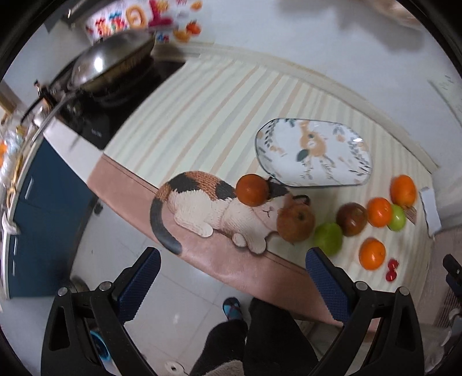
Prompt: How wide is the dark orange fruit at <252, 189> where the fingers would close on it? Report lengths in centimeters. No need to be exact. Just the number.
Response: 6

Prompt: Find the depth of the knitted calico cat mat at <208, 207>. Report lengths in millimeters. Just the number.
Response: 321

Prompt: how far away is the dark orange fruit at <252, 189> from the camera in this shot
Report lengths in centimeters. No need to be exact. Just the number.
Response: 28

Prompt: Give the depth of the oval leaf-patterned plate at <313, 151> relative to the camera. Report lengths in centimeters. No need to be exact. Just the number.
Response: 34

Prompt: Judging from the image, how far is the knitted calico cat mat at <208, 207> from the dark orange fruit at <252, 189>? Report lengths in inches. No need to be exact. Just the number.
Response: 4

